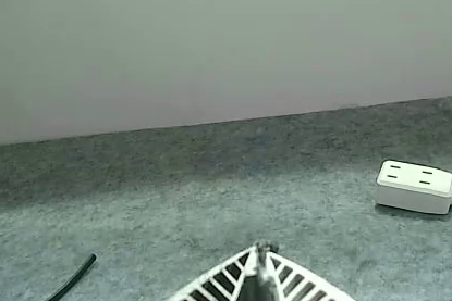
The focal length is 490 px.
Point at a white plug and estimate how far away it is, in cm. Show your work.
Pixel: (407, 186)
Opposite edges: (415, 211), (424, 166)
Size in the image = √((424 - 415)² + (211 - 166)²) = 46 px
Physical size ≈ 3.2 cm
Distance from the camera = focal length × physical size / size in the image = 490 × 3.2 / 46 = 34.1 cm
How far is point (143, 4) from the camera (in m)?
0.416
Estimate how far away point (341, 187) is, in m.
0.367
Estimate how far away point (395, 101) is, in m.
0.464
